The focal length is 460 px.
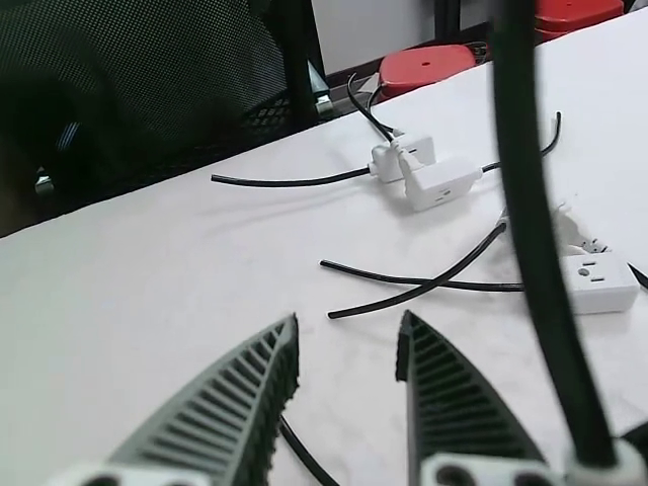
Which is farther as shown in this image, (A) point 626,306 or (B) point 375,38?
(B) point 375,38

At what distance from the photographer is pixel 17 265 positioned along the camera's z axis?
1.304 feet

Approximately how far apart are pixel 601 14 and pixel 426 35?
1.050 meters

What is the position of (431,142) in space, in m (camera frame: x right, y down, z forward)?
(0.088, -0.082, 0.371)

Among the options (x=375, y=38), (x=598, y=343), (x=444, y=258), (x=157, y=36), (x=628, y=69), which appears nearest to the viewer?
(x=598, y=343)

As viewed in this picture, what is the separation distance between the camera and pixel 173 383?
0.271 metres

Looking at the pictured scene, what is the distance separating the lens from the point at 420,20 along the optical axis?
2.209m

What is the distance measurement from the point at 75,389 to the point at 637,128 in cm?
45.7

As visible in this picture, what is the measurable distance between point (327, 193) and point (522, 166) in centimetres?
32.8

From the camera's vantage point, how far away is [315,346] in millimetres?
270

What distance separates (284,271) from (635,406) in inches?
8.41

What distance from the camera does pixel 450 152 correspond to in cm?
39.8

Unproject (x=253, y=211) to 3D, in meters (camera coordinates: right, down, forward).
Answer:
(-0.060, -0.027, 0.389)

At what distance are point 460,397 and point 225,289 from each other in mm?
247

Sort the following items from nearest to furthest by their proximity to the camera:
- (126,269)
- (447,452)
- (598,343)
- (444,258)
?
(447,452), (598,343), (444,258), (126,269)

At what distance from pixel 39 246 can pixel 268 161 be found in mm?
220

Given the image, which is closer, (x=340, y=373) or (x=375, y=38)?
(x=340, y=373)

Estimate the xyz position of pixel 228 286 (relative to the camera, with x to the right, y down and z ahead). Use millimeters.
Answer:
(-68, 31, 325)

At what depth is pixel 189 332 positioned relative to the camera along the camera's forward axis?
29.9 centimetres

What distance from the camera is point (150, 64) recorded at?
1.989ft

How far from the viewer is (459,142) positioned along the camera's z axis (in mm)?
407

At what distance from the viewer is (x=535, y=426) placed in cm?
21.3

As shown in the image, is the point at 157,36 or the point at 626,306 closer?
the point at 626,306
